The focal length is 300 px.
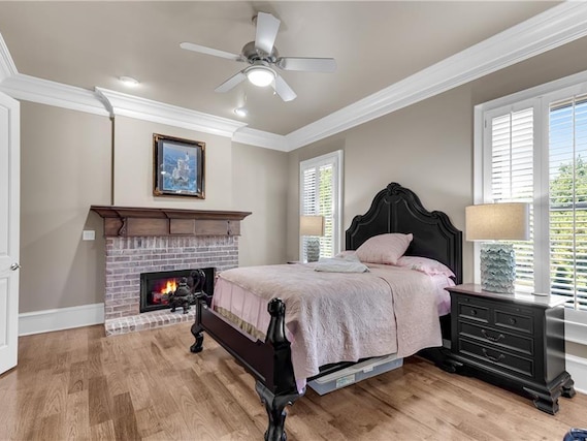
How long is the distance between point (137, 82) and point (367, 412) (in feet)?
13.3

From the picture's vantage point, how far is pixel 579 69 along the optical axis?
2.33 metres

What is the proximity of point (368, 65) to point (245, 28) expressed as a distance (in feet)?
4.33

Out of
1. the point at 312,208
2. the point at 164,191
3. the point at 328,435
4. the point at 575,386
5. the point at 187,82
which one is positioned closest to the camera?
the point at 328,435

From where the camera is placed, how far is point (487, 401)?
2168 millimetres

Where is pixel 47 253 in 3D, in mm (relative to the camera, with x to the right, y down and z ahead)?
(-2952, 397, 3691)

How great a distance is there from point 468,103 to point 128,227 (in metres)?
4.17

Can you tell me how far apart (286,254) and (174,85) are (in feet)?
11.2

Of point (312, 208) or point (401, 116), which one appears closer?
point (401, 116)

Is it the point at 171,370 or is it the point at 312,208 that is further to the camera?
the point at 312,208

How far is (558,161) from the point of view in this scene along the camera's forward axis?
7.89 feet

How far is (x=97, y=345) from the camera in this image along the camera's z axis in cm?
325

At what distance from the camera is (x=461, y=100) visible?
3075 millimetres

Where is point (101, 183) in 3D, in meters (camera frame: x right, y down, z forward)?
(-2.52, -0.49, 4.02)

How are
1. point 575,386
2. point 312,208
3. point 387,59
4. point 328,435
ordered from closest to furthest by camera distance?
point 328,435 → point 575,386 → point 387,59 → point 312,208

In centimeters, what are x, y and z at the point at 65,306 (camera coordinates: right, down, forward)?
(-281, 106, 379)

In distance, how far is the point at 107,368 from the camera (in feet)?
8.90

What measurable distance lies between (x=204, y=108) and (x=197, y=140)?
528mm

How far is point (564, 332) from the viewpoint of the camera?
2.35m

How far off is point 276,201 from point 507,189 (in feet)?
12.3

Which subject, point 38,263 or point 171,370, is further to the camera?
point 38,263

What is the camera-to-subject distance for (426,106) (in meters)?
3.41

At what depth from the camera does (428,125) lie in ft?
11.1
